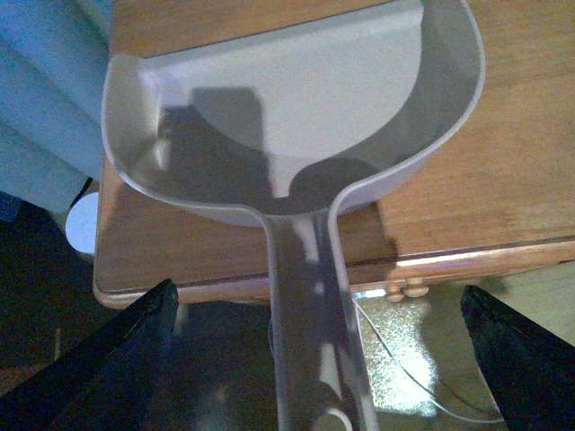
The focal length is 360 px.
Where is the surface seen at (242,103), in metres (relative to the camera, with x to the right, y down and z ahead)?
(-0.032, -0.082, 0.252)

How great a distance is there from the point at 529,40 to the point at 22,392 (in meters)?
0.308

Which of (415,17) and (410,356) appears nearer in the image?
(415,17)

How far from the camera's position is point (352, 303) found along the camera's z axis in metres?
0.131

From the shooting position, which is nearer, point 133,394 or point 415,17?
point 133,394

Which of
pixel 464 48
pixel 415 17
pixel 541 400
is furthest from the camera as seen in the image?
pixel 415 17

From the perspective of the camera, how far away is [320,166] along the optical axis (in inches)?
9.11

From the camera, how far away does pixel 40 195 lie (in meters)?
0.702

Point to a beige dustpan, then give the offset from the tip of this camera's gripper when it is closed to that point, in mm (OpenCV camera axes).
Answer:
(296, 100), offset (-2, -104, 146)

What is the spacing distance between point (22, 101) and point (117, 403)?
52.2cm

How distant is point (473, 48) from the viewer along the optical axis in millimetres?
183

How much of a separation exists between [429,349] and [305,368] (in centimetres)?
62.0

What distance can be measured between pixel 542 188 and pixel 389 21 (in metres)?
0.149

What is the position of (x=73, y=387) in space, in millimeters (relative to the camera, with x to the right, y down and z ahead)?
(-37, 29, 62)

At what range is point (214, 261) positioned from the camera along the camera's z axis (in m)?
0.224

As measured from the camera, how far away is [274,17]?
27.2 centimetres

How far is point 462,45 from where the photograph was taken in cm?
19.7

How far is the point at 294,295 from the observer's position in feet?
0.451
